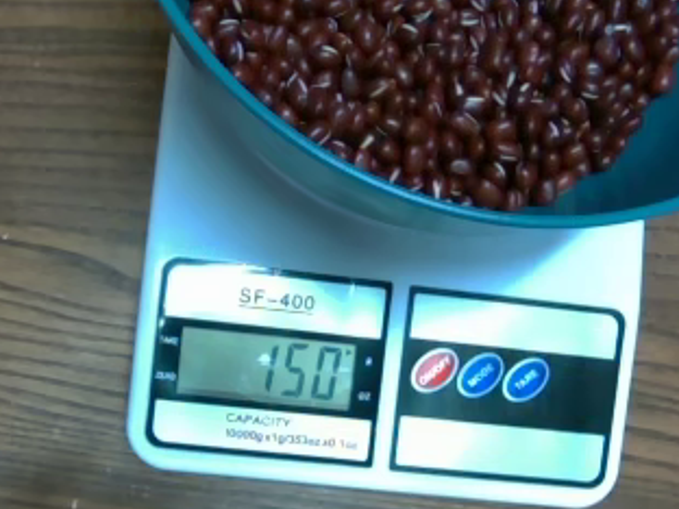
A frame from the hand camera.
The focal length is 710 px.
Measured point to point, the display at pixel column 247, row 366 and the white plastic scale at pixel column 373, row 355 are 0.038 m apart.
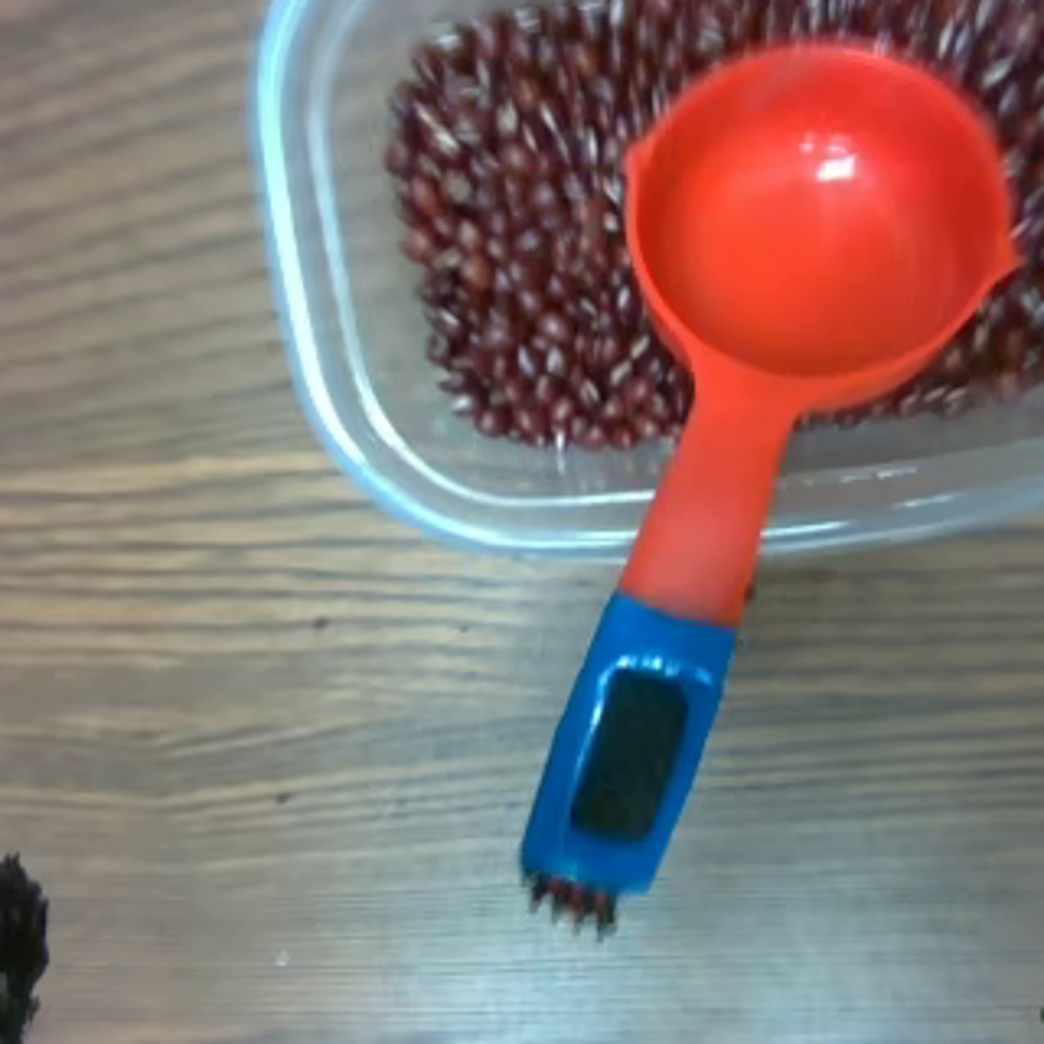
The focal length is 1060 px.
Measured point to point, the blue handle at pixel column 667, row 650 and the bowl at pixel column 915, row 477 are 0.052 m apart.
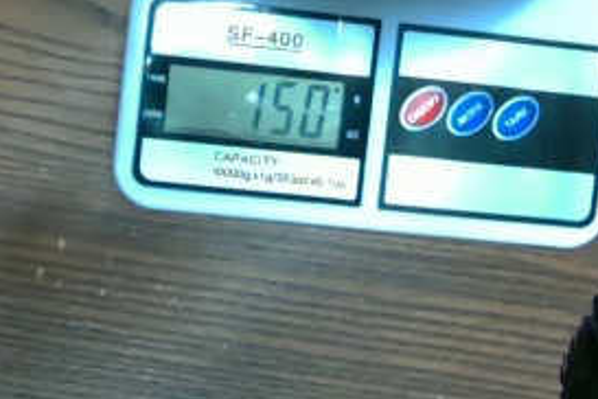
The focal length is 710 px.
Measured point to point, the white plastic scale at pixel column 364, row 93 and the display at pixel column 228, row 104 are 0.040 m apart.
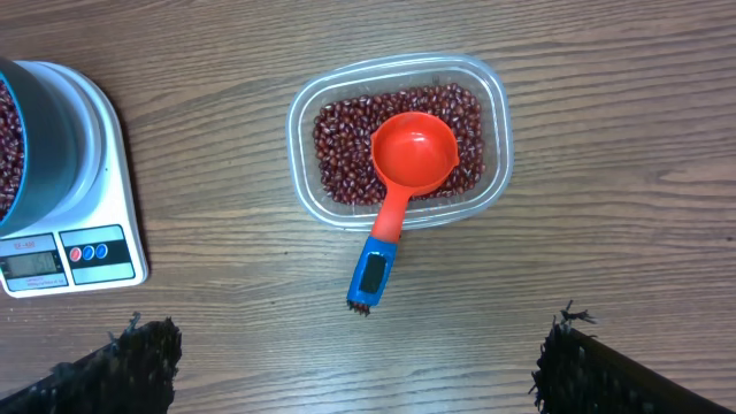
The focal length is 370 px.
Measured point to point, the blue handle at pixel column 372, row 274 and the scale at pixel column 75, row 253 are 0.306 m apart.
